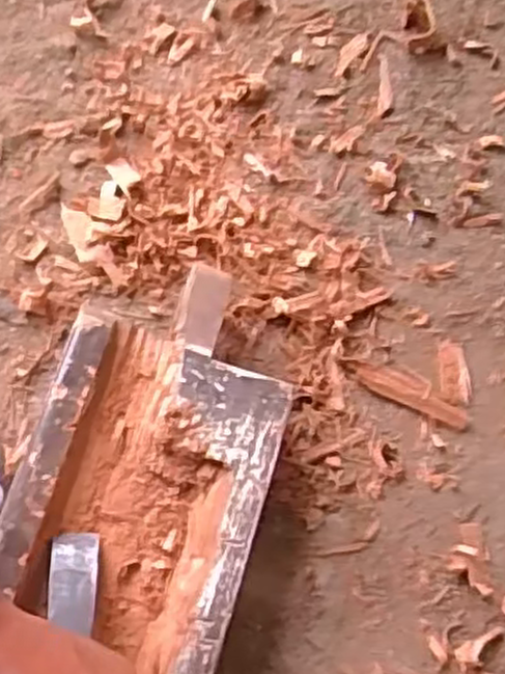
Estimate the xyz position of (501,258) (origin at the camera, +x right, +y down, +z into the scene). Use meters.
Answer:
(0.162, -0.052, 0.560)

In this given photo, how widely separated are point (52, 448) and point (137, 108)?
0.26 meters

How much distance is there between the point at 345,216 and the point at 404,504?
0.19 metres

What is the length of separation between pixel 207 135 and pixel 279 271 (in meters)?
0.11

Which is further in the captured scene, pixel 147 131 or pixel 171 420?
pixel 147 131

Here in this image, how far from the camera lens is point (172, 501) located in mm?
459

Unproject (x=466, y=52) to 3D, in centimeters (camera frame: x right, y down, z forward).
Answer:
(14.9, -20.2, 60.3)

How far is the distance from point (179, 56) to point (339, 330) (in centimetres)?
23.2

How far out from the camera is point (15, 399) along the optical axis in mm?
506

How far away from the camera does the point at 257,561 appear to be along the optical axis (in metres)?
0.49

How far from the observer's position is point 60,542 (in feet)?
1.45

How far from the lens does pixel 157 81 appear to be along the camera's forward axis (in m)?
0.58

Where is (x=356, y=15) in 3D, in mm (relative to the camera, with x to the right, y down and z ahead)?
(73, -233, 604)

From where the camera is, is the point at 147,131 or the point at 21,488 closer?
the point at 21,488

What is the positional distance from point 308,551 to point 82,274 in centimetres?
22.8

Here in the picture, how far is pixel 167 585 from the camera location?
1.465ft

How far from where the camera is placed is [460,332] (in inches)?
21.42

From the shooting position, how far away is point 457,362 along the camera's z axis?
0.54 meters

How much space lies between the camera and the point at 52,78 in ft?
1.89

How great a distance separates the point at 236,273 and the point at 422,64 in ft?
0.68
